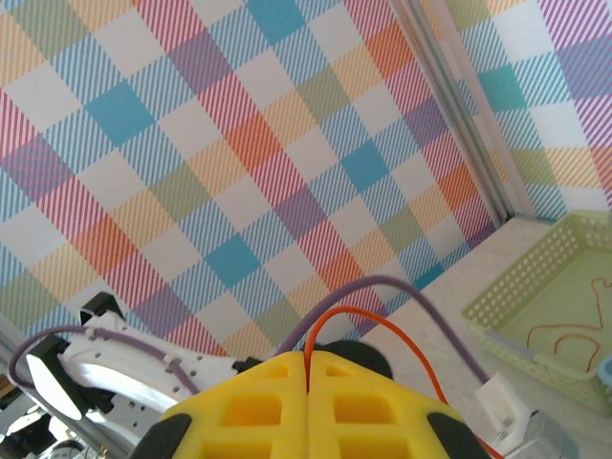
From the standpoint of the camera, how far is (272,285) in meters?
0.81

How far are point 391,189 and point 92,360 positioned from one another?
67.2cm

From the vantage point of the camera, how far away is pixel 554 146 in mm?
692

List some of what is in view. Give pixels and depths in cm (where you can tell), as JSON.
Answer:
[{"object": "green basket", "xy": [536, 287], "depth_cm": 63.9}, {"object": "orange cable", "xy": [390, 326]}]

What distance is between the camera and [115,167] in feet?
2.28

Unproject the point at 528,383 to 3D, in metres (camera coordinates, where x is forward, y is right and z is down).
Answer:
(0.527, 0.321, 0.217)

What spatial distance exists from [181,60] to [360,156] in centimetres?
40.2

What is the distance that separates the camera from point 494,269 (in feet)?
2.51

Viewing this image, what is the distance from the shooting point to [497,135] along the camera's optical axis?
800mm

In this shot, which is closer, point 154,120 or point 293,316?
point 154,120

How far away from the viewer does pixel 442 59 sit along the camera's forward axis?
791 mm

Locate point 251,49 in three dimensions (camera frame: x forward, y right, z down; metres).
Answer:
(0.717, -0.097, -0.348)

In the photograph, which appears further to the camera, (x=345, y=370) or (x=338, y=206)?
(x=338, y=206)

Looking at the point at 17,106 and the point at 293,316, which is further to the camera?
the point at 293,316

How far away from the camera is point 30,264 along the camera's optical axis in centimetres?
68.6

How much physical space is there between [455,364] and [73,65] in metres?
0.83

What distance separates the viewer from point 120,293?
73.5 cm

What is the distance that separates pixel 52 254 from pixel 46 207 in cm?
8.8
